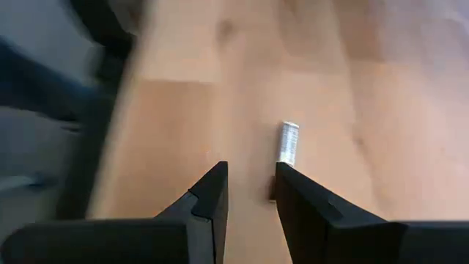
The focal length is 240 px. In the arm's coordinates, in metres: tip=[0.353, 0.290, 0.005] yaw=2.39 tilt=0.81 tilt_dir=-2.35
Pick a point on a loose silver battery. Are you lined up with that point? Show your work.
Loose silver battery: pixel (288, 143)
Where the gripper would land if lowered vertically: (254, 179)
Error right in the image ≈ 0.018 m
Error up in the image ≈ 0.020 m
Image right, in the arm's axes = (cos(yaw), sin(yaw)) = (cos(2.39), sin(2.39)) = (-0.731, 0.683)
Image up, in the arm's axes = (-sin(yaw), cos(yaw)) = (-0.683, -0.731)
Move = error right × image right + error up × image up = 0.018 × (-0.731, 0.683) + 0.020 × (-0.683, -0.731) = (-0.027, -0.002) m
Goal = tip + move = (0.353, 0.290) + (-0.027, -0.002) = (0.326, 0.288) m
Distance to move = √((-0.027)² + (-0.002)²) = 0.027 m
Lined up (within 0.02 m)? 0.027 ≥ 0.02, so no
